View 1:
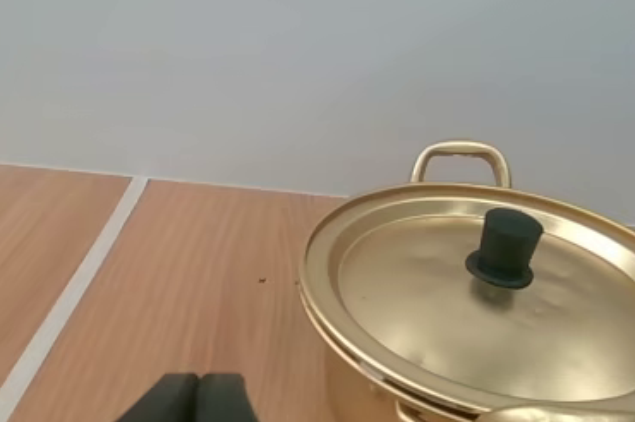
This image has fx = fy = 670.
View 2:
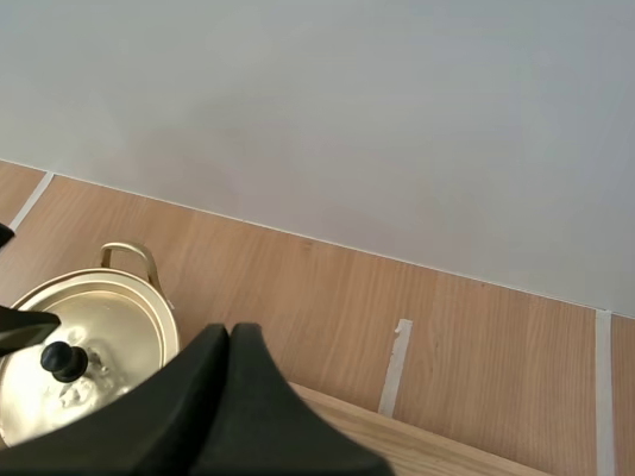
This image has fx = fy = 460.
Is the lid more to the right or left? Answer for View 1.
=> right
